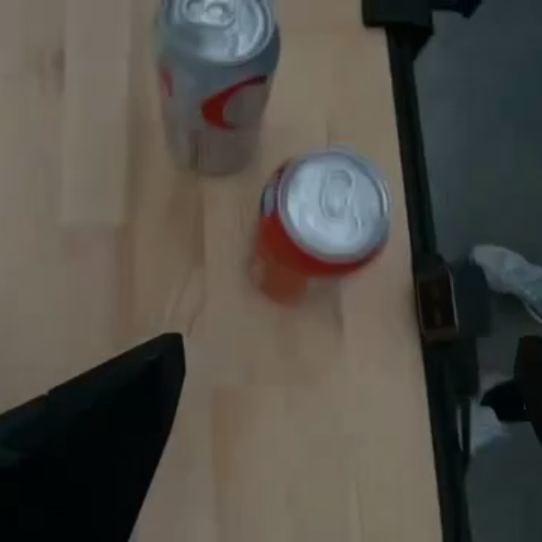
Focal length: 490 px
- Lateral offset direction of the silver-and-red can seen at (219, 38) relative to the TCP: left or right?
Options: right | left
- left
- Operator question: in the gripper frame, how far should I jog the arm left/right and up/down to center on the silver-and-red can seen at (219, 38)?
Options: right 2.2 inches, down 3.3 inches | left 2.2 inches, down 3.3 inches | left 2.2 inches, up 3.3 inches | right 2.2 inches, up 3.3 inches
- left 2.2 inches, up 3.3 inches
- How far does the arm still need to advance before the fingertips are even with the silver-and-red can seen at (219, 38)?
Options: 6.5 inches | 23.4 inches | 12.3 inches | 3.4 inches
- 6.5 inches
